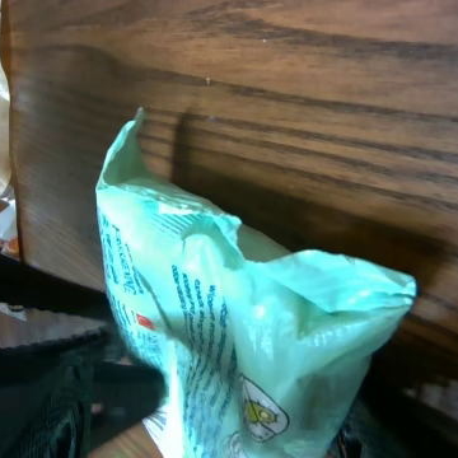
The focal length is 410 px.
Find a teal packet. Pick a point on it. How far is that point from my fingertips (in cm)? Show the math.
Where the fingertips would meet: pixel (218, 378), depth ~ 9.5 cm
Teal packet: pixel (257, 322), depth ~ 7.5 cm
Ahead = object depth - fingertip depth = 7.5 - 9.5 = -2.0 cm
Right of the fingertips ~ 0.7 cm
Down from the fingertips ~ -1.7 cm
Distance = sqrt(ahead**2 + right**2 + down**2) = sqrt((-2.0)**2 + 0.7**2 + (-1.7)**2) = 2.7 cm
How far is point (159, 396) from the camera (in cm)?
12.2
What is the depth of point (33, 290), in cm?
13.6
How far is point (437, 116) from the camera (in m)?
0.07
